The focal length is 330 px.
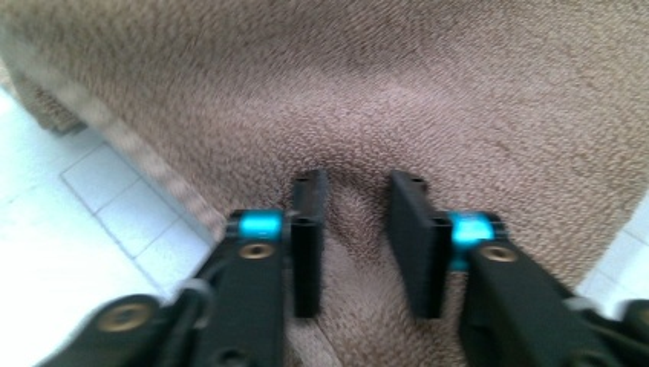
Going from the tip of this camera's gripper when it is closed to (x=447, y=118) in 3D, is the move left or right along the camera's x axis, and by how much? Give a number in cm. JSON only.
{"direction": "right", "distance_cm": 3.7}

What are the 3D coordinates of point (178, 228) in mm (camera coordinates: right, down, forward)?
(-47, 14, 106)

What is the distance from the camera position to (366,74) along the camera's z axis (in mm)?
132

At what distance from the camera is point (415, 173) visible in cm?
10.8

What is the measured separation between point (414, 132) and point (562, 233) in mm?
55

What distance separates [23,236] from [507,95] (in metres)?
0.190

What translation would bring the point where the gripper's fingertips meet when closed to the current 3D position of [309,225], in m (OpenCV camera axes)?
(-0.013, 0.002, -0.037)

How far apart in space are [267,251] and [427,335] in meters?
0.046

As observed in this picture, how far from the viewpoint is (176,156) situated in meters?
0.098

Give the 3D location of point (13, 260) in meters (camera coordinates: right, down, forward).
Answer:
(-0.102, 0.025, 0.108)

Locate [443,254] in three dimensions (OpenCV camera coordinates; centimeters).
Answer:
(2.7, 1.6, 7.6)

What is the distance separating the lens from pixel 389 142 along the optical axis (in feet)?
0.370

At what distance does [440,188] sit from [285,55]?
0.073m

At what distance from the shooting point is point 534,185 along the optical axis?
108 mm

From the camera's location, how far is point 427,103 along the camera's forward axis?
130 millimetres

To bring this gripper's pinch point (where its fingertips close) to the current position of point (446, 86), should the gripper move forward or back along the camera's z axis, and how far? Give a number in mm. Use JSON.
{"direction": "forward", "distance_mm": 24}

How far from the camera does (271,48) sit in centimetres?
12.0

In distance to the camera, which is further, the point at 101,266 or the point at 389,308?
the point at 101,266

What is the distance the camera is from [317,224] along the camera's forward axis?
7.7 centimetres

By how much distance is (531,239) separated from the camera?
9.6 centimetres

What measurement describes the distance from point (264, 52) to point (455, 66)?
0.083 meters

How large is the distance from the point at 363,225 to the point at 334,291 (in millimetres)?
21

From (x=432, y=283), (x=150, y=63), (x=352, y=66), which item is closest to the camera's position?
(x=432, y=283)

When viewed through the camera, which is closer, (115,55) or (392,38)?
(115,55)

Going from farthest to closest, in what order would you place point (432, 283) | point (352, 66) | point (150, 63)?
point (352, 66)
point (150, 63)
point (432, 283)

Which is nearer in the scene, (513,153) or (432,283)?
(432,283)

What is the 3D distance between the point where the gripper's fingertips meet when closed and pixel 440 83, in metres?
0.067
